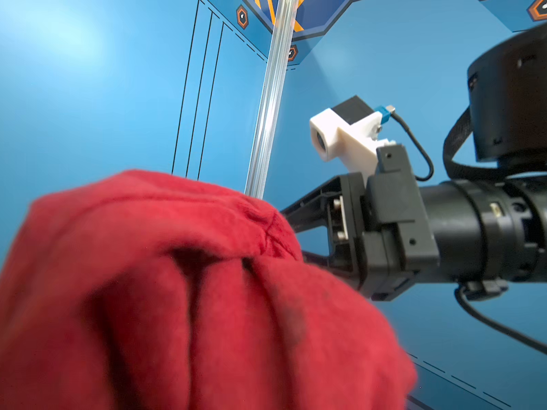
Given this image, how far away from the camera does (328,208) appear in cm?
16.4

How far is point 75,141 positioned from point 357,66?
60.1 cm

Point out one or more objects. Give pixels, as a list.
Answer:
- cloth (169, 284)

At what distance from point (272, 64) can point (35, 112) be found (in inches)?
21.42

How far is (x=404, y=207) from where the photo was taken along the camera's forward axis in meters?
0.118

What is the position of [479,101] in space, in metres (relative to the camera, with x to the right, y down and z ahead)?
(0.124, -0.059, 0.147)

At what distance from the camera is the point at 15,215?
30.3 cm

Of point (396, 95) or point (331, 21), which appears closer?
point (396, 95)

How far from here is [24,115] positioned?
29.0cm

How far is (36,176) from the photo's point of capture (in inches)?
12.31

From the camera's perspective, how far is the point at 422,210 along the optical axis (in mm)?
115

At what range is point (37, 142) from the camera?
306 millimetres

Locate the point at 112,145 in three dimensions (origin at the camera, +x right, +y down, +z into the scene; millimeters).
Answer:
(-283, -99, 385)

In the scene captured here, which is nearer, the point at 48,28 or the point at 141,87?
the point at 48,28

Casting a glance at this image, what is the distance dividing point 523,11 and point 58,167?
31.47 inches

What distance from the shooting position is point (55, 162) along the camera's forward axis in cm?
32.8

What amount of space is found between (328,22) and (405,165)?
0.642 meters

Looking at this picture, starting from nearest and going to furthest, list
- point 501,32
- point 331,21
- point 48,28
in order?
point 48,28 → point 501,32 → point 331,21
